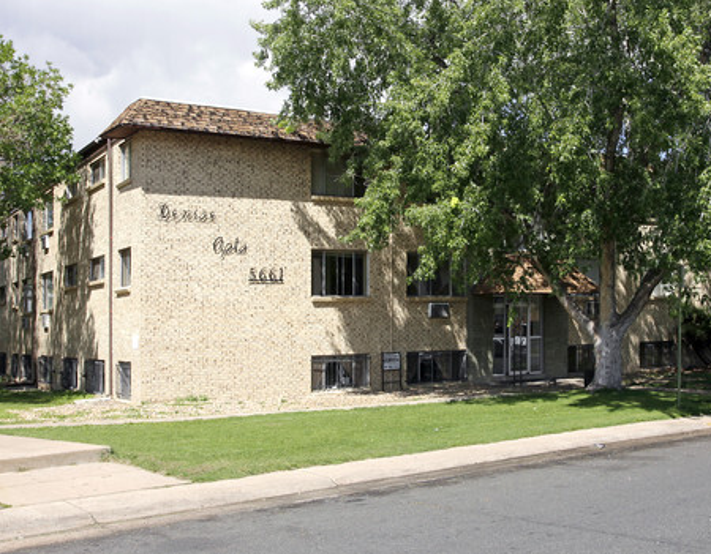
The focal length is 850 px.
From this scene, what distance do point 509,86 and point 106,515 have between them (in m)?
12.6

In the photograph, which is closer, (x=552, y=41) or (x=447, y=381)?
(x=552, y=41)

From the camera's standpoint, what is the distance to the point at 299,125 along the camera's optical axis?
22784mm

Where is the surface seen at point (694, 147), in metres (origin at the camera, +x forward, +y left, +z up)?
(15.84, -6.43, 2.46)

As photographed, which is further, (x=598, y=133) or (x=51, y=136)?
(x=51, y=136)

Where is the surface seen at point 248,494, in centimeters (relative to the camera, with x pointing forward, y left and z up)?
(996, 123, -252)

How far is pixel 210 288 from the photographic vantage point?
22.2 metres

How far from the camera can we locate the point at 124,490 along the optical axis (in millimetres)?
9929

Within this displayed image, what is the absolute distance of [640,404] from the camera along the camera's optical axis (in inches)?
711

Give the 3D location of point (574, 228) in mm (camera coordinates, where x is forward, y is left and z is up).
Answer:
(17960, -4672, 1045)

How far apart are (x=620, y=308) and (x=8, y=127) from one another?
67.6 ft

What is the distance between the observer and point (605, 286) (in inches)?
821

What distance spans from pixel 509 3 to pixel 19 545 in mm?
14447

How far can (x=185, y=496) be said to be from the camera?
31.7 feet

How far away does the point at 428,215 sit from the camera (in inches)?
712

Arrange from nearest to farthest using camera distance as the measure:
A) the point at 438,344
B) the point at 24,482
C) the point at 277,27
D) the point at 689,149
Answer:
the point at 24,482 → the point at 689,149 → the point at 277,27 → the point at 438,344

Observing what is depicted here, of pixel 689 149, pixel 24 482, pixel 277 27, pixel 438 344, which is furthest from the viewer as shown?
pixel 438 344

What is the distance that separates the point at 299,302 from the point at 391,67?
6771mm

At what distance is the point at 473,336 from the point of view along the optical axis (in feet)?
85.9

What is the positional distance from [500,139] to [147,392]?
417 inches

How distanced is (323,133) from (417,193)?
409cm

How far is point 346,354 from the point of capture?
2399 centimetres

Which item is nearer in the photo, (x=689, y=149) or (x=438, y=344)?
(x=689, y=149)
